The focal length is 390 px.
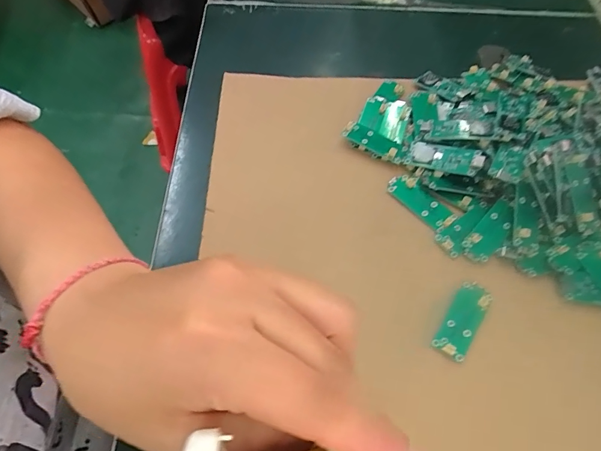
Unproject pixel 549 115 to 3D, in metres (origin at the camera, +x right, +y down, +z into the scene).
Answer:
(0.181, -0.080, 0.287)

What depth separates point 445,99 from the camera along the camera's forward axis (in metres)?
0.31

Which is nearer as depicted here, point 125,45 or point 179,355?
point 179,355

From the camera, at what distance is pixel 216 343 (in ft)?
0.35

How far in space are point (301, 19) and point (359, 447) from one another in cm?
38.1

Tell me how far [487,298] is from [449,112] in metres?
0.14

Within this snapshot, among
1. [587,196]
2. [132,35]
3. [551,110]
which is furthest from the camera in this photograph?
[132,35]

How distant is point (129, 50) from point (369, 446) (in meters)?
1.64

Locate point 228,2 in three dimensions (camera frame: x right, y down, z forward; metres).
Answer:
(-0.071, -0.220, 0.387)

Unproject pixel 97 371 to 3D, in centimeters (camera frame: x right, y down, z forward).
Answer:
(-6.2, 4.5, 12.1)

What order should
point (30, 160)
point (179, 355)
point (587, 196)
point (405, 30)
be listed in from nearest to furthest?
point (179, 355) → point (30, 160) → point (587, 196) → point (405, 30)

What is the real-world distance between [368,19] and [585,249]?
289 mm

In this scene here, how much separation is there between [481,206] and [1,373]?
0.28m

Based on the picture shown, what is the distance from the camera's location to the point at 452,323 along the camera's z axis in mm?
231

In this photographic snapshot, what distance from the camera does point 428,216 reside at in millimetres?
268

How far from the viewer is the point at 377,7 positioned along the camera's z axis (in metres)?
0.39

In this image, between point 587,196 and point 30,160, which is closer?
point 30,160

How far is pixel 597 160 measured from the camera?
257 mm

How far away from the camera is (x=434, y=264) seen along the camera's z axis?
10.39 inches

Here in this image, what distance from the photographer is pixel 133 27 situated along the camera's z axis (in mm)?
1399

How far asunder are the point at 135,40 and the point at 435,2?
1350 millimetres

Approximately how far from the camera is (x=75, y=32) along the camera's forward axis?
1.50 meters
